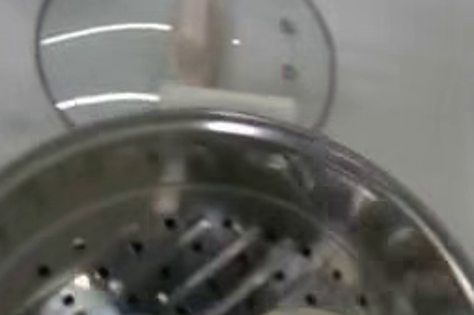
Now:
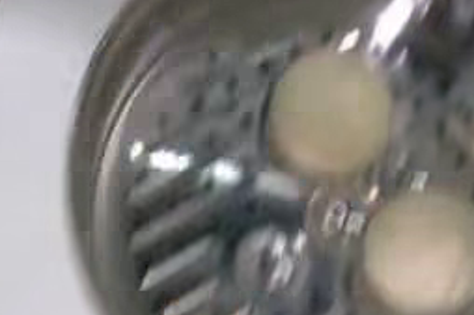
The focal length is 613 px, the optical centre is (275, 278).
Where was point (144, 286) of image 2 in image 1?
out of view
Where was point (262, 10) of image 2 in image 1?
[95, 211]
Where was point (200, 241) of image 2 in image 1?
out of view
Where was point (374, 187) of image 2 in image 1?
out of view
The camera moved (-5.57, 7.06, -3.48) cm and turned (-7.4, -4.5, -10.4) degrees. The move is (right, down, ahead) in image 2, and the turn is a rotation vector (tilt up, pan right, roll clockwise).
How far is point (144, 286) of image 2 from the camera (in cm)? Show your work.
In image 1: out of view, so can't triangulate
Estimated depth ≈ 34.9 cm
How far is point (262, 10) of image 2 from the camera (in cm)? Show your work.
In image 1: (95, 211)
Lens distortion: small
Corrected for the turn = (95, 211) rotated by (7.4, 4.5, 10.4) degrees = (164, 104)
Shift in x = 164 - 262 = -98 px
Pixels from centre = 164 - 275 = -111 px
Depth = (focal length × move right - pixels from centre × move ahead) / shift = (613 × (-5.57) - (-111) × (-3.48)) / (-98) = (-3414.41 - 386.28) / (-98) = -3800.69 / (-98) = 38.8 cm
